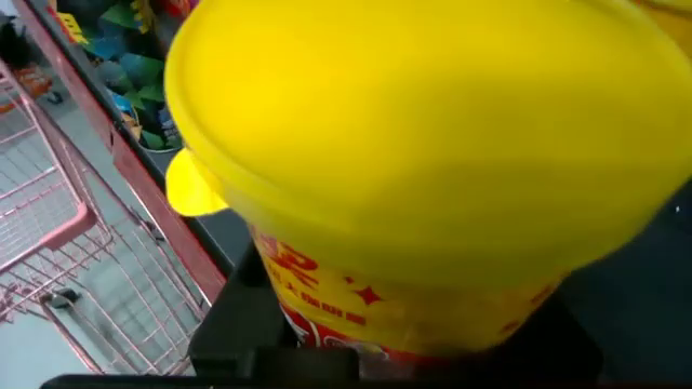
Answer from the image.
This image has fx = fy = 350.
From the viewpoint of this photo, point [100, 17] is 256 millimetres away.
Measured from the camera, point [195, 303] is 1174 millimetres away.
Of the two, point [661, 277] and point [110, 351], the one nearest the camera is point [661, 277].
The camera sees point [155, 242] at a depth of 1311 millimetres.
